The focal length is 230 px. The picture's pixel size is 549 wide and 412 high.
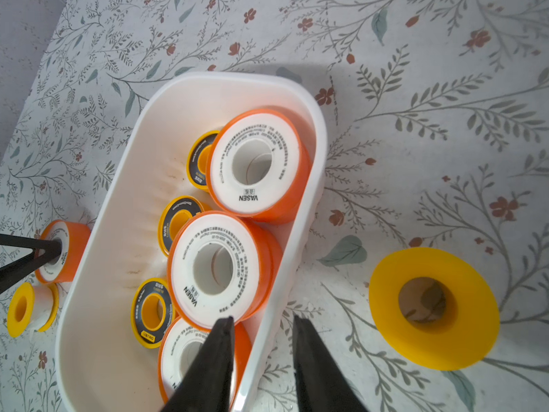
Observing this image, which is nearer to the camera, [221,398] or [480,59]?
[221,398]

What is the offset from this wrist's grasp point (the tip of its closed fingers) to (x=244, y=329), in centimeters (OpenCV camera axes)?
(-1.8, 3.8, 7.9)

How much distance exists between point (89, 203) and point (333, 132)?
325 mm

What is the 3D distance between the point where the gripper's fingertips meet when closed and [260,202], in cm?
7.4

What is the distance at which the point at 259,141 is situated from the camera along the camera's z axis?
160mm

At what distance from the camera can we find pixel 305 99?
13.6 cm

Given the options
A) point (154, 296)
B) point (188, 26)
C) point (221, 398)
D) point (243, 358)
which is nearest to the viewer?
point (221, 398)

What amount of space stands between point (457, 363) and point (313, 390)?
0.327 ft

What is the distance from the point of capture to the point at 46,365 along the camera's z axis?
0.267 m

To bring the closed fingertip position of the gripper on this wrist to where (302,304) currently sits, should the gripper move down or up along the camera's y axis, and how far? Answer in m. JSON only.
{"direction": "down", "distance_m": 0.021}

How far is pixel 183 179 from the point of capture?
232 millimetres

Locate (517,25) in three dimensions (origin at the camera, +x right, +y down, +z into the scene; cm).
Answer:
(16.5, -11.5, 16.4)

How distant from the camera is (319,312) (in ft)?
0.566

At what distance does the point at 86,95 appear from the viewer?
1.175ft

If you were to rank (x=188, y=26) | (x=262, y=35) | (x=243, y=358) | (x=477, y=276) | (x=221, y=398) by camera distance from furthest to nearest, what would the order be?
(x=188, y=26) > (x=262, y=35) > (x=243, y=358) > (x=477, y=276) > (x=221, y=398)

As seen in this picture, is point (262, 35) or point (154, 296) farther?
point (262, 35)

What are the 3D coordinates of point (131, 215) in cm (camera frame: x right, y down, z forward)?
(-12.7, 0.8, 19.8)

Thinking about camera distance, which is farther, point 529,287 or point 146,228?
point 146,228

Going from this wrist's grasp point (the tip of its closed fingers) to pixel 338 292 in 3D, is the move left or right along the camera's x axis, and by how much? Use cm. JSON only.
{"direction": "right", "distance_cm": 5.1}

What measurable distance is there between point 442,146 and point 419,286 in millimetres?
91

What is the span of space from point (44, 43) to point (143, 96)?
0.464m

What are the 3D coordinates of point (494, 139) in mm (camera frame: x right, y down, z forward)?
(141, -40, 156)

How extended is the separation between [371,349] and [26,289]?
388 mm

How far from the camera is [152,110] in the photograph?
0.620 ft

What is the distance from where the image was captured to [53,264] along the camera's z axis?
0.260 m

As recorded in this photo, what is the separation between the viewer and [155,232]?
8.71 inches

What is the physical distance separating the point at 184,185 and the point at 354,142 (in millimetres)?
166
